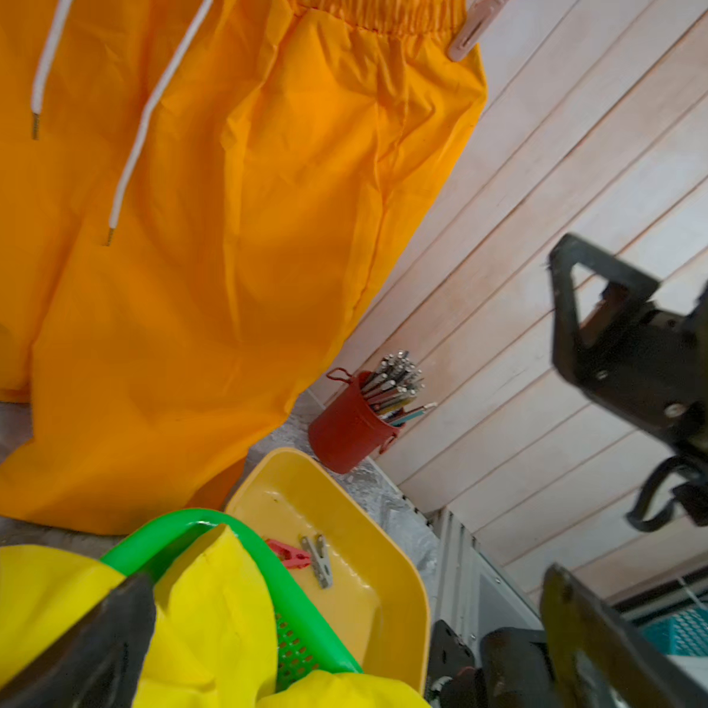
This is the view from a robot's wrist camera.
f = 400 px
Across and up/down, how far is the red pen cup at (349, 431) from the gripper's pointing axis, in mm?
The gripper should go 6 mm right and 235 mm down.
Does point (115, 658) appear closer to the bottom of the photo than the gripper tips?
Yes.
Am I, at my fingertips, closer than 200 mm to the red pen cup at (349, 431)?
no
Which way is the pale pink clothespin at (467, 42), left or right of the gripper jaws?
Hmm, right.
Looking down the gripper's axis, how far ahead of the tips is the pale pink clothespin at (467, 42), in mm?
Around 285 mm forward.
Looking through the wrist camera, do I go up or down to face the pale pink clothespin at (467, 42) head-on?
Shift up.
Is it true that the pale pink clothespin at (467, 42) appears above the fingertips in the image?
Yes.
